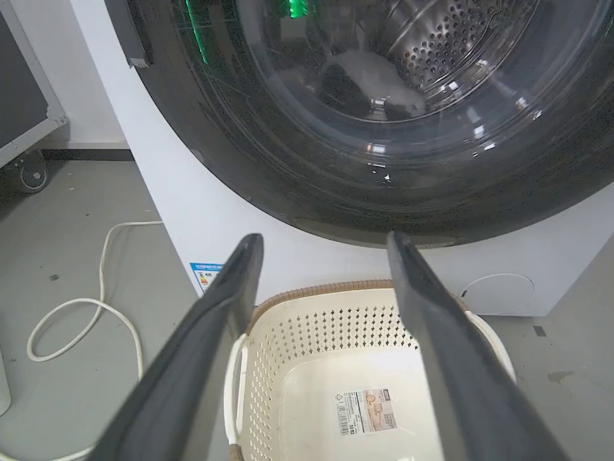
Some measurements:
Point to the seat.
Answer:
No seat visible
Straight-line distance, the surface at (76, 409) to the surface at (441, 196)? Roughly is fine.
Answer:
24 inches
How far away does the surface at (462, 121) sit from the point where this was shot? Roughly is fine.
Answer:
13 inches
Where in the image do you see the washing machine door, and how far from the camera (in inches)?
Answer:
(369, 198), 13 inches
